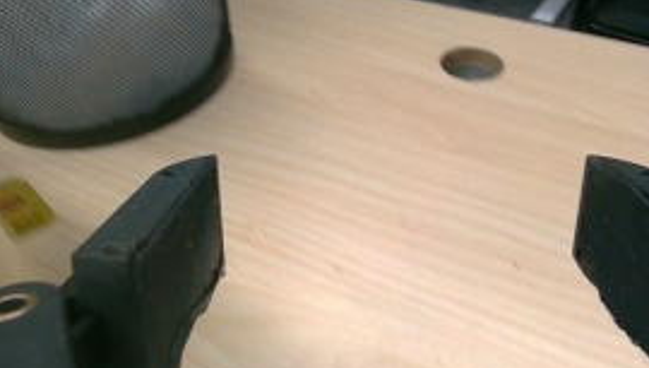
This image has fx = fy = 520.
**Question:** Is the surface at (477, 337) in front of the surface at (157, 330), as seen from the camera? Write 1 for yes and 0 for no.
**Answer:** 0

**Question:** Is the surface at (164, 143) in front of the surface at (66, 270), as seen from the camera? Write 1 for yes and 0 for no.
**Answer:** 0

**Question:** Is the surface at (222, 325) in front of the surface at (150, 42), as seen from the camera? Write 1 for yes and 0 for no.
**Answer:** 1

